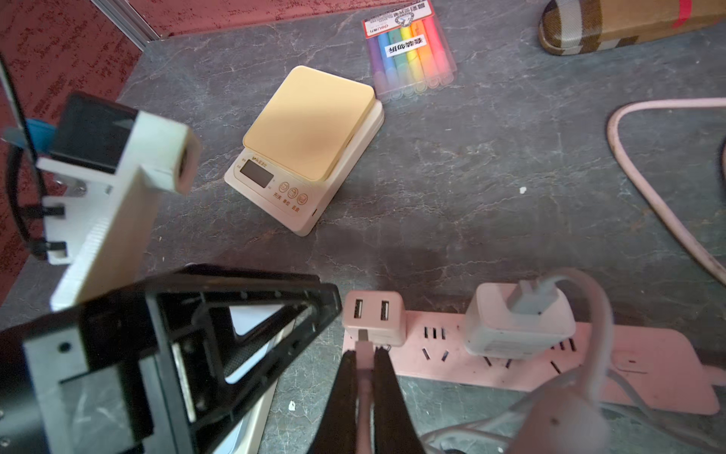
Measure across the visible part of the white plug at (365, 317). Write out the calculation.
Actual span: about 4.1 cm
Edges: (343, 317), (406, 319)
Apparent span = sqrt((406 - 343)^2 + (319 - 317)^2) = 63 px
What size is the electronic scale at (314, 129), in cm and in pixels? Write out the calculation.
Actual span: about 17.0 cm
Edges: (261, 207), (347, 79)
Apparent span = sqrt((347 - 261)^2 + (207 - 79)^2) = 154 px
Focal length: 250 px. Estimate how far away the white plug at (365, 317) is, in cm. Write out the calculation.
Distance = focal length * actual span / apparent span = 250 * 4.1 / 63 = 16.3 cm
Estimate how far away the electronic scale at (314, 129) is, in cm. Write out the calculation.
Distance = focal length * actual span / apparent span = 250 * 17.0 / 154 = 27.6 cm
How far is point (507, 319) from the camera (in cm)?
14.0
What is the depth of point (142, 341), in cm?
9.9
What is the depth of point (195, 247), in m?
0.314
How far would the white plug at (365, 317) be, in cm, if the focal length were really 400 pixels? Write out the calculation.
Distance = focal length * actual span / apparent span = 400 * 4.1 / 63 = 26.0 cm
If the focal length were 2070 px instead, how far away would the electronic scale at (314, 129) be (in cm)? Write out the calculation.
Distance = focal length * actual span / apparent span = 2070 * 17.0 / 154 = 228.5 cm
